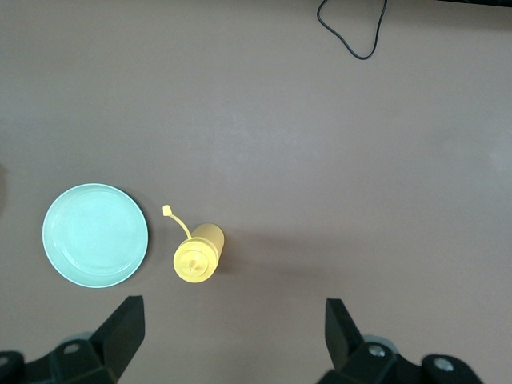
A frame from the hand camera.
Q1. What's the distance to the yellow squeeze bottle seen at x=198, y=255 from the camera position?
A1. 434 millimetres

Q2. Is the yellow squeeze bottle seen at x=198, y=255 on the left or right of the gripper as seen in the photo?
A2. left

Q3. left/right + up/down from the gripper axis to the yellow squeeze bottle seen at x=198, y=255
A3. left by 71 millimetres, then down by 59 millimetres

